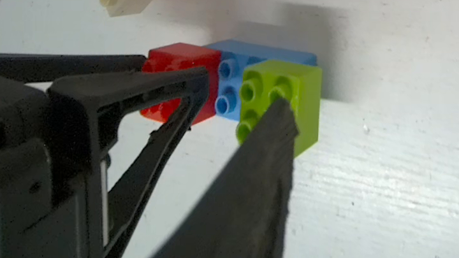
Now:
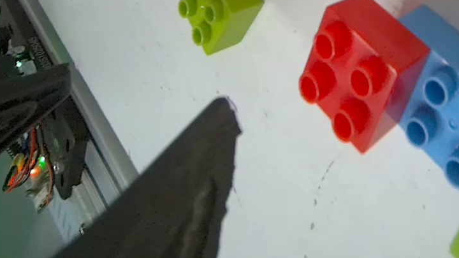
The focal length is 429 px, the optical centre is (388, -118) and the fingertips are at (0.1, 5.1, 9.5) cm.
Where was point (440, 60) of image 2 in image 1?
[226, 53]
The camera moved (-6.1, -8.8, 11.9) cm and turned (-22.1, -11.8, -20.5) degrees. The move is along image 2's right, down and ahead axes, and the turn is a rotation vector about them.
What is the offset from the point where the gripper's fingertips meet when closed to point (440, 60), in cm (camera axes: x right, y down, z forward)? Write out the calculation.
Same point in image 1: (226, 53)
Lens distortion: small
Without the rotation = (226, 53) rotated by (22.1, 11.8, 20.5) degrees = (310, -167)
Shift in y = -167 - 60 = -227 px
Pixels from centre = -167 - (-118) = -49 px
Depth = (focal length × move down - pixels from centre × move ahead) / shift = (429 × (-8.8) - (-49) × 11.9) / (-227) = (-3775.2 - (-583.1)) / (-227) = -3192.1 / (-227) = 14.1 cm
Right of the camera ≈ 1.7 cm
Down from the camera ≈ 5.5 cm
From the fingertips = (right, down, depth) - fingertips = (1.7, 5.5, 14.1) - (0.1, 5.1, 9.5) = (1.6, 0.4, 4.6) cm
Between the fingers? no
